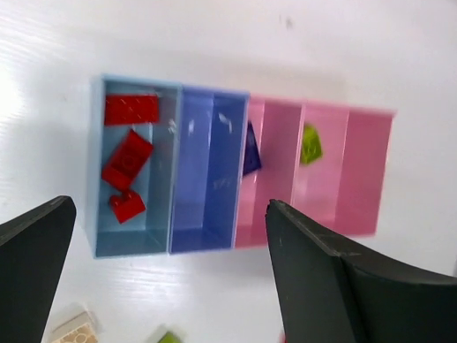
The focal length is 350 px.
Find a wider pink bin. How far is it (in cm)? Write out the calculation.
Pixel: (337, 190)
Endpoints: (253, 172), (381, 185)
Apparent span = √((381 - 253)² + (185 - 172)²) = 129 px
Real span ≈ 17.2 cm
Depth = focal length × real span / apparent span = 350 × 17.2 / 129 = 46.7 cm
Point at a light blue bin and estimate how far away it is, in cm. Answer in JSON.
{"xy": [143, 234], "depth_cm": 39.0}
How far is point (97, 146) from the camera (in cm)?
31.4
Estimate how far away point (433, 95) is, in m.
0.570
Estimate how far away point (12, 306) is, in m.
0.097
